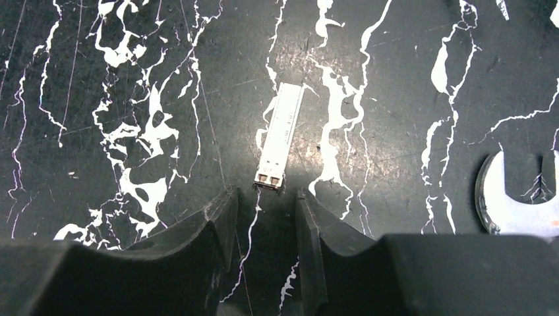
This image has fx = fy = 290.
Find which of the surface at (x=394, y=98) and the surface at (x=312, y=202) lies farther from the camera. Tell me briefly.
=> The surface at (x=394, y=98), it's more distant.
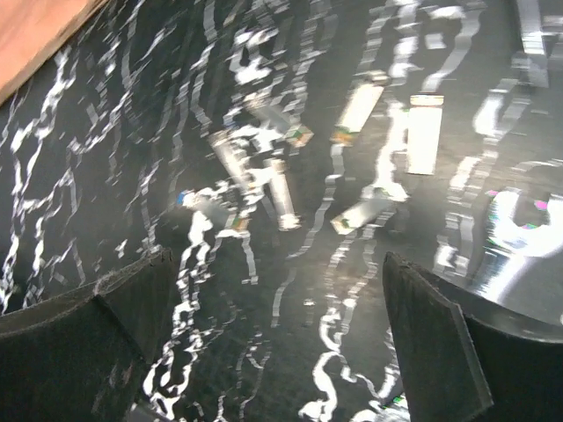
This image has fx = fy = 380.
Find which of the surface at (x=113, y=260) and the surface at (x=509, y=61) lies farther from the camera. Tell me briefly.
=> The surface at (x=113, y=260), it's more distant.
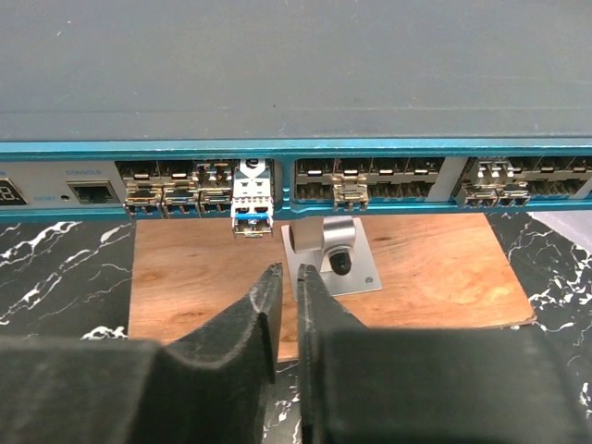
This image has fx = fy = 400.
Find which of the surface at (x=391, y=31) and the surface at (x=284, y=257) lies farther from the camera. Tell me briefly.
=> The surface at (x=284, y=257), it's more distant.
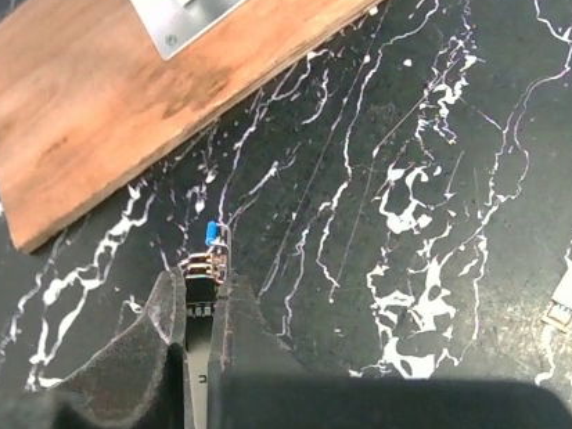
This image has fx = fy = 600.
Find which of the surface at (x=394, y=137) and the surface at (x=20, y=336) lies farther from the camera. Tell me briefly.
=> The surface at (x=20, y=336), it's more distant.
